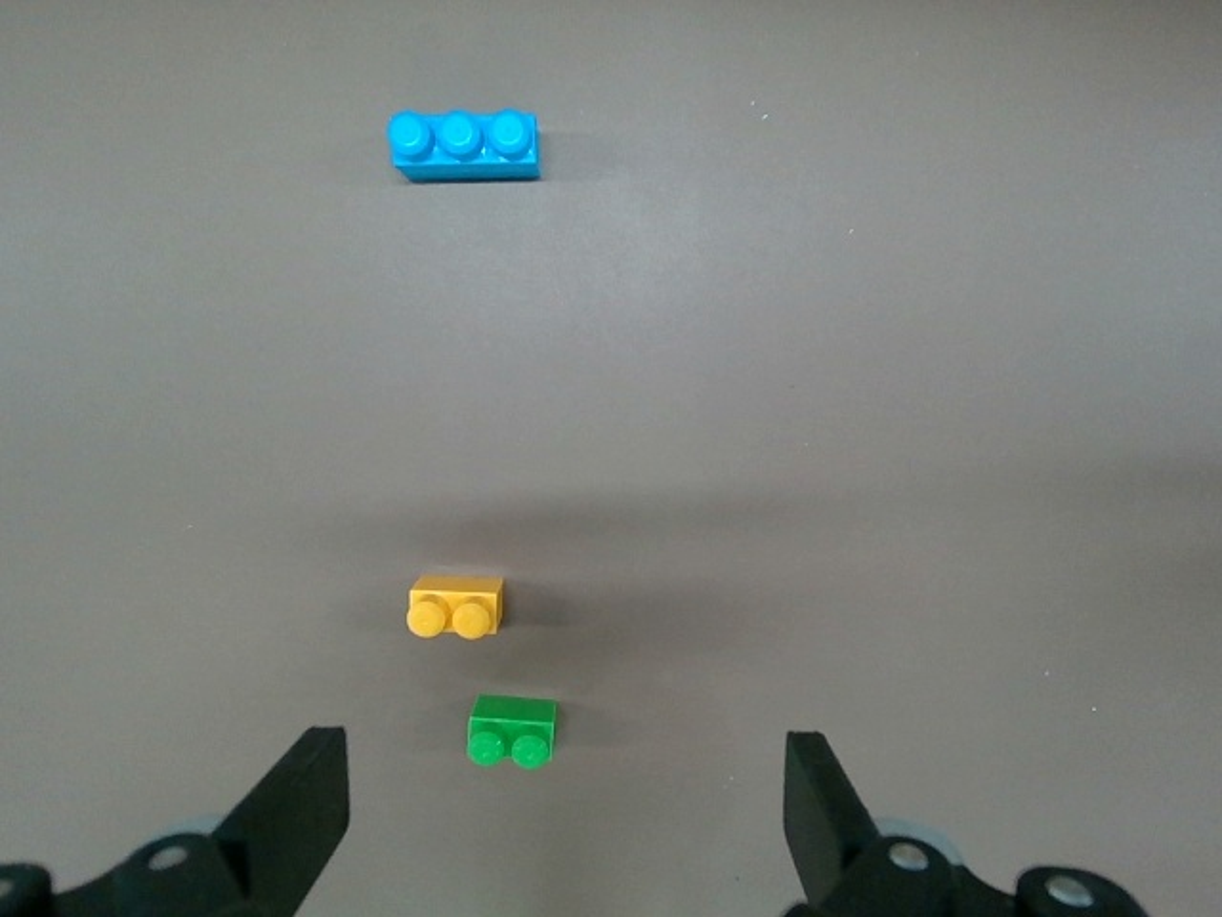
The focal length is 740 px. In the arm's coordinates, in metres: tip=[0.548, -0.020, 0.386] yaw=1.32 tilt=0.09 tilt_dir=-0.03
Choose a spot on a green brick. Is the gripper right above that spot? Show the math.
Green brick: at (506, 726)
Spot straight below the gripper: (592, 456)
Gap right in the image ≈ -0.067 m
Gap up in the image ≈ -0.190 m
Image right, in the arm's axes = (cos(yaw), sin(yaw)) = (cos(1.32), sin(1.32)) = (0.248, 0.969)
Image up, in the arm's axes = (-sin(yaw), cos(yaw)) = (-0.969, 0.248)
Move = gap right × image right + gap up × image up = -0.067 × (0.248, 0.969) + (-0.190) × (-0.969, 0.248) = (0.167, -0.112) m
New position = tip + move = (0.548, -0.020) + (0.167, -0.112) = (0.715, -0.132) m
Distance to move = √(0.167² + (-0.112)²) = 0.201 m
Lined up (within 0.02 m)? 0.201 ≥ 0.02, so no
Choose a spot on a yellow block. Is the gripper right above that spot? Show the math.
Yellow block: at (461, 606)
Spot straight below the gripper: (592, 456)
Gap right in the image ≈ -0.095 m
Gap up in the image ≈ -0.097 m
Image right, in the arm's axes = (cos(yaw), sin(yaw)) = (cos(1.32), sin(1.32)) = (0.248, 0.969)
Image up, in the arm's axes = (-sin(yaw), cos(yaw)) = (-0.969, 0.248)
Move = gap right × image right + gap up × image up = -0.095 × (0.248, 0.969) + (-0.097) × (-0.969, 0.248) = (0.070, -0.116) m
New position = tip + move = (0.548, -0.020) + (0.070, -0.116) = (0.618, -0.136) m
Distance to move = √(0.070² + (-0.116)²) = 0.135 m
Lined up (within 0.02 m)? 0.135 ≥ 0.02, so no
